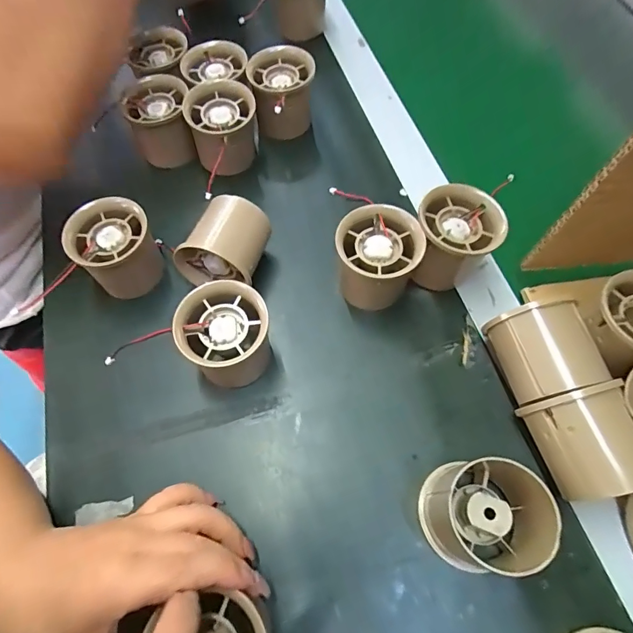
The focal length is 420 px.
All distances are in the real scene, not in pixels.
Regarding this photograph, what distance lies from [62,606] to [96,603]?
0.01 m

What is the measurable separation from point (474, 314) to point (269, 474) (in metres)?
0.18

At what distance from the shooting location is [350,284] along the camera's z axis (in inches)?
11.04

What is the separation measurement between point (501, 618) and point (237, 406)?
186mm

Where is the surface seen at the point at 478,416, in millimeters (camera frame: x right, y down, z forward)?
(102, 63, 275)

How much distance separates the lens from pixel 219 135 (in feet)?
1.04

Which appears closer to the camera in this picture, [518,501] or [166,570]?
[166,570]

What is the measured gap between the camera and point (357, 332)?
301mm

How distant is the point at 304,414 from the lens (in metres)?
0.27

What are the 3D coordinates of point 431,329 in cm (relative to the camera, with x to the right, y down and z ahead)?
(7.9, 0.9, 30.0)

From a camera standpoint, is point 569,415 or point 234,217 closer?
point 569,415

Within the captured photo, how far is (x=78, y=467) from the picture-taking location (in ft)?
0.85

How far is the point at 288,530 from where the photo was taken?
0.25 metres

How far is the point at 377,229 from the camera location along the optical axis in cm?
28.3

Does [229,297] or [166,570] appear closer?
[166,570]

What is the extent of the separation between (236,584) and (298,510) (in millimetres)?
70

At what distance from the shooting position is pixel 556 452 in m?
0.24

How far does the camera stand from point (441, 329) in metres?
0.30

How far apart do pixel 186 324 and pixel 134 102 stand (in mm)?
216

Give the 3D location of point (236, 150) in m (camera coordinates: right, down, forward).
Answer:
(-0.065, -0.132, 0.332)

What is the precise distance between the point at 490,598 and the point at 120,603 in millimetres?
190
